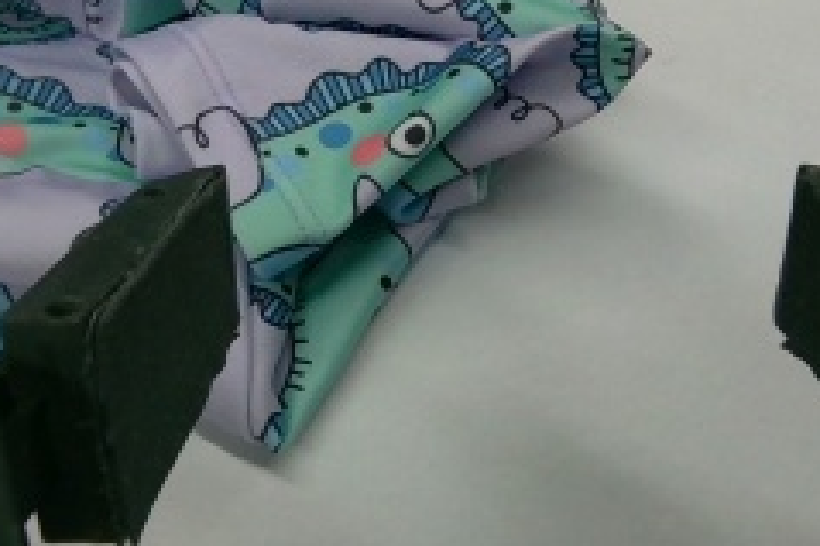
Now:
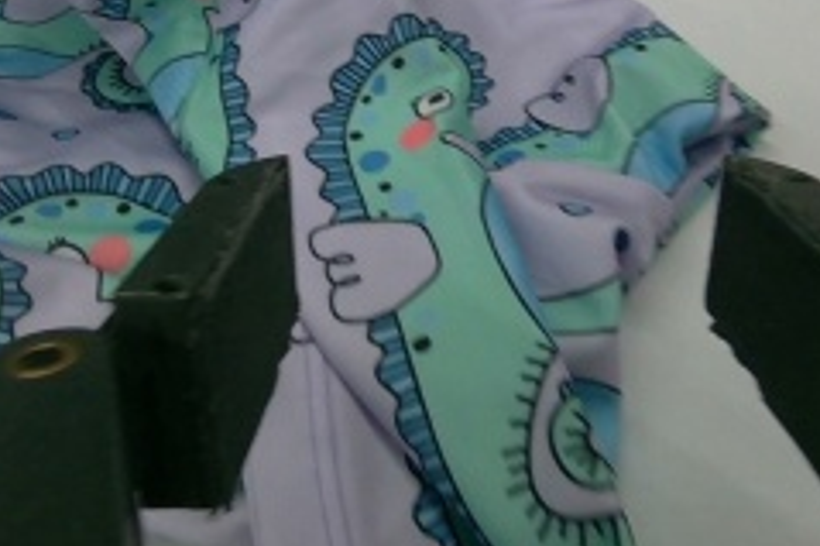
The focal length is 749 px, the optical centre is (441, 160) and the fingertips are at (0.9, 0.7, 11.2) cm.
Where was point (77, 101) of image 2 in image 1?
out of view
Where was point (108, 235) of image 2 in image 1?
[1, 124]
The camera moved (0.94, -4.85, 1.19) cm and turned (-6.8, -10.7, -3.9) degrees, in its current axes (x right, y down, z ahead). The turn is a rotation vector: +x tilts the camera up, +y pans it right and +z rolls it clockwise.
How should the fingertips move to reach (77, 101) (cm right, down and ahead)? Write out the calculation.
Same point in image 1: out of view, so can't triangulate
Depth ≈ 20.1 cm
Right of the camera = (x - centre x) · depth / focal length = (77 - 441) · 20.1 / 749 = -9.8 cm
Down from the camera = (y - centre y) · depth / focal length = (101 - 160) · 20.1 / 749 = -1.6 cm
Offset = (right, down, depth) - fingertips = (-9.8, -1.6, 20.1) - (0.9, 0.7, 11.2) = (-10.7, -2.3, 8.9) cm
Between the fingers? no
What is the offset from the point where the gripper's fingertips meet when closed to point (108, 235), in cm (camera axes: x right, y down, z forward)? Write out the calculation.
Same point in image 1: (1, 124)
Lens distortion: small
Corrected for the turn = (1, 124) rotated by (6.8, 10.7, 3.9) degrees = (174, 17)
Parallax in y = 17 - 235 = -218 px
Pixels from centre = 17 - 160 = -143 px
Depth = (focal length · move down - pixels from centre · move ahead) / parallax = (749 · (-4.85) - (-143) · 1.19) / (-218) = (-3632.65 - (-170.17)) / (-218) = -3462.48 / (-218) = 15.9 cm
Right of the camera = (x - centre x) · depth / focal length = (108 - 441) · 15.9 / 749 = -7.1 cm
Down from the camera = (y - centre y) · depth / focal length = (235 - 160) · 15.9 / 749 = 1.6 cm
Offset = (right, down, depth) - fingertips = (-7.1, 1.6, 15.9) - (0.9, 0.7, 11.2) = (-8.0, 0.9, 4.7) cm
Between the fingers? no
